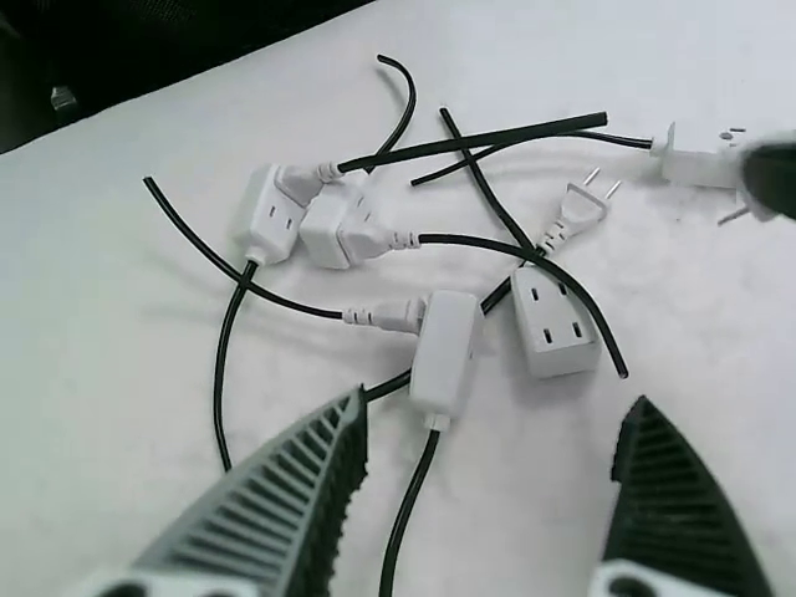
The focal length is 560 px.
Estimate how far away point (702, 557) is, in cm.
8.0
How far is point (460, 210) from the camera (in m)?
0.300
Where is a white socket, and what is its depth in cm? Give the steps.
Pixel: (554, 323)
Endpoints: (545, 274), (568, 373)
Size in the image = sqrt((568 - 545)^2 + (373 - 274)^2) = 102 px
Physical size: about 4.4 cm
Distance = focal length * physical size / size in the image = 560 * 4.4 / 102 = 24.2 cm
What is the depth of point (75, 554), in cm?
24.2
